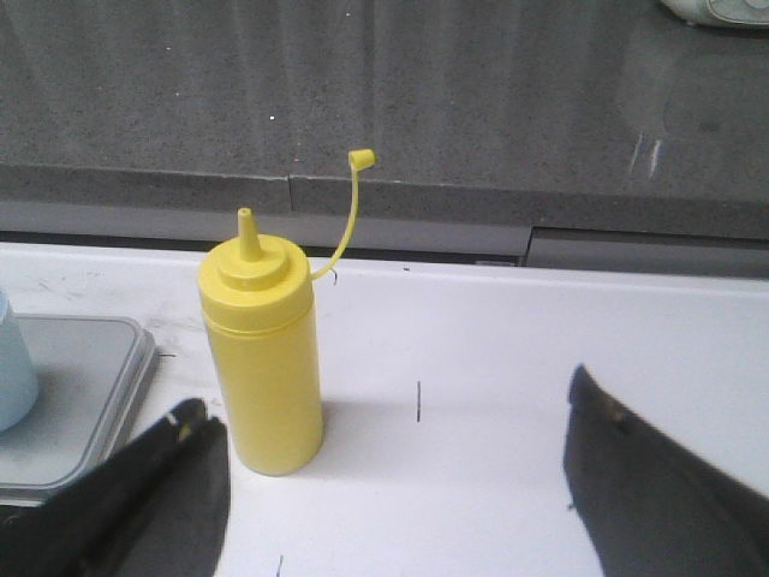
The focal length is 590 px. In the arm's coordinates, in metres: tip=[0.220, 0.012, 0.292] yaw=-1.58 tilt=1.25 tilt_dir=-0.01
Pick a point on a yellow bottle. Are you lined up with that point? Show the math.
Yellow bottle: at (255, 279)
Where the gripper would land if lowered vertically: below the picture
Gap right in the picture ~ -0.068 m
Gap up in the picture ~ 0.161 m
Picture right, in the arm's axes = (cos(yaw), sin(yaw)) = (cos(-1.58), sin(-1.58)) = (-0.009, -1.000)
Picture up, in the arm's axes = (-sin(yaw), cos(yaw)) = (1.000, -0.009)
Move = gap right * picture right + gap up * picture up = -0.068 * (-0.009, -1.000) + 0.161 * (1.000, -0.009) = (0.162, 0.067) m
New position = tip + move = (0.220, 0.012) + (0.162, 0.067) = (0.382, 0.079) m
Length of the move = sqrt(0.162**2 + 0.067**2) = 0.175 m
Lined up (within 0.02 m)? 0.175 >= 0.02, so no
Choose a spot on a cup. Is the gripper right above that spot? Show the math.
Cup: at (19, 390)
Where the gripper would land if lowered vertically: below the picture
Gap right in the picture ~ -0.235 m
Gap up in the picture ~ 0.177 m
Picture right, in the arm's axes = (cos(yaw), sin(yaw)) = (cos(-1.58), sin(-1.58)) = (-0.009, -1.000)
Picture up, in the arm's axes = (-sin(yaw), cos(yaw)) = (1.000, -0.009)
Move = gap right * picture right + gap up * picture up = -0.235 * (-0.009, -1.000) + 0.177 * (1.000, -0.009) = (0.179, 0.233) m
New position = tip + move = (0.220, 0.012) + (0.179, 0.233) = (0.399, 0.245) m
Length of the move = sqrt(0.179**2 + 0.233**2) = 0.294 m
Lined up (within 0.02 m)? 0.294 >= 0.02, so no
